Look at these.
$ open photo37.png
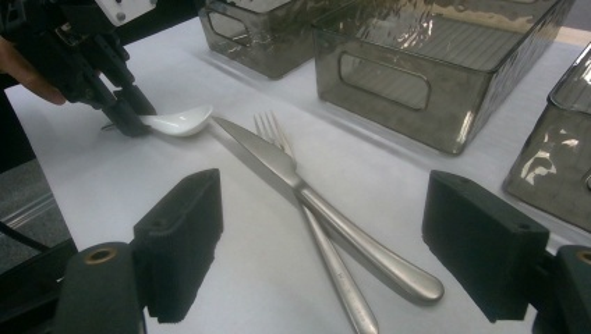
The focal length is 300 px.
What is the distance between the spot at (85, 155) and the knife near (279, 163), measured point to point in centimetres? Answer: About 20.2 cm
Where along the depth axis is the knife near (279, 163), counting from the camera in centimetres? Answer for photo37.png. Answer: About 24.2 cm
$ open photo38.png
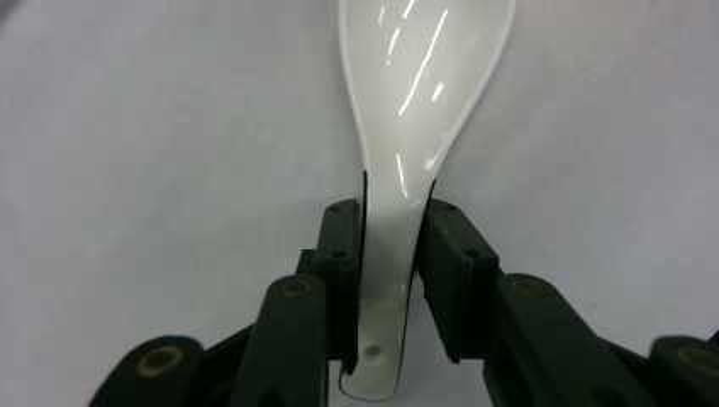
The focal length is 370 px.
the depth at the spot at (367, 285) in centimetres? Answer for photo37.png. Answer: About 18.2 cm
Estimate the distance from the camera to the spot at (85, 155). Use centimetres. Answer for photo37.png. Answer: About 29.7 cm
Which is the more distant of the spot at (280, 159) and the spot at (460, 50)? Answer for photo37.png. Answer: The spot at (460, 50)
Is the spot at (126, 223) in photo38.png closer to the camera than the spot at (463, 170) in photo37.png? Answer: Yes
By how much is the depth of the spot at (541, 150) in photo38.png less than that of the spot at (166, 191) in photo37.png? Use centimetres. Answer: 14.6 cm
